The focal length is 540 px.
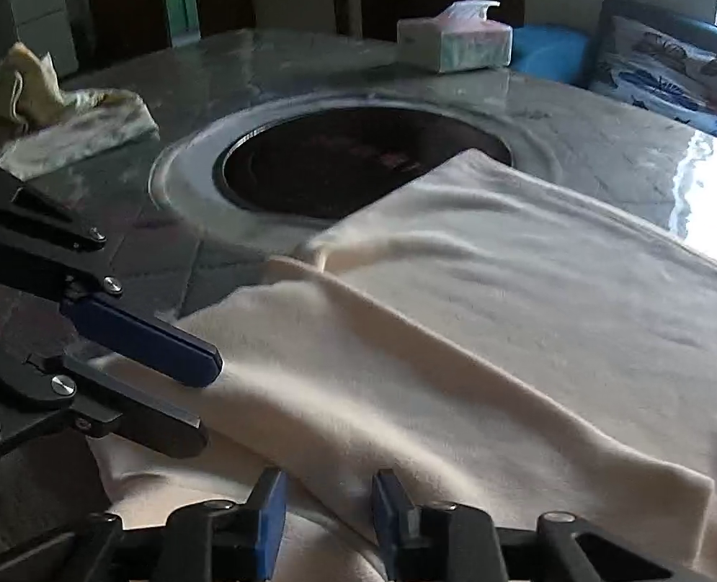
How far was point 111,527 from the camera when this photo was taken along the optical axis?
79 millimetres

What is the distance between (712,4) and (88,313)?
214.2 centimetres

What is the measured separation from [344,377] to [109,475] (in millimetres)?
96

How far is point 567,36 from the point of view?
1532 mm

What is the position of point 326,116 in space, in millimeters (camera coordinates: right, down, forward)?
(-29, -165, 484)

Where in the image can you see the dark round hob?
[357, 160]

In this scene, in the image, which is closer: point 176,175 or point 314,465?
point 314,465

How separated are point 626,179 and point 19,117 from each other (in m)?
0.604

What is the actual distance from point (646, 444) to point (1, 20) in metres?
4.730

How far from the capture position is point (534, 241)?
294mm

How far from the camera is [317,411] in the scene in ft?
0.594

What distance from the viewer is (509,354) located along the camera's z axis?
223mm

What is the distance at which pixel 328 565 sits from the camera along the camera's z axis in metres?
0.145

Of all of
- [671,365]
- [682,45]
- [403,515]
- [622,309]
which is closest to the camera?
[403,515]

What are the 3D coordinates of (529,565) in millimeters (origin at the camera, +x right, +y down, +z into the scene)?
(31, 48, 83)

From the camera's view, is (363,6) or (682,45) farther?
(363,6)

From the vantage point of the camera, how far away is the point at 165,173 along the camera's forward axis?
39.4 centimetres

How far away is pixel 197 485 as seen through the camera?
16.3cm
